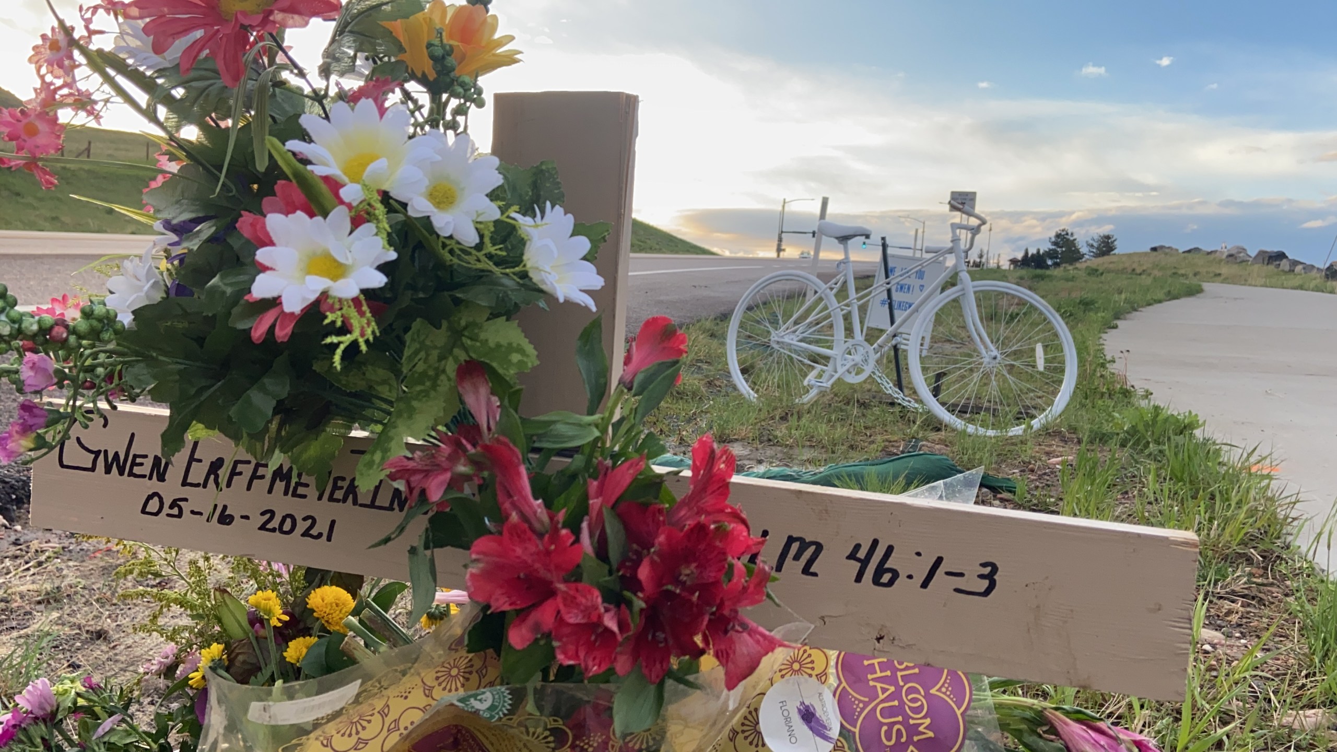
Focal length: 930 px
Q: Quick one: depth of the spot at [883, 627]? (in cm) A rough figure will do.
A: 126 cm
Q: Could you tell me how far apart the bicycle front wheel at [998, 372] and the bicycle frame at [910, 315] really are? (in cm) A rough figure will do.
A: 45 cm
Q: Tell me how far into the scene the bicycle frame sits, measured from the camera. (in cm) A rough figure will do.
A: 377 cm
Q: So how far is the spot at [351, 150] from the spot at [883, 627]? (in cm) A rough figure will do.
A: 90 cm
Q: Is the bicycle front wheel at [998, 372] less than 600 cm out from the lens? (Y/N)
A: Y
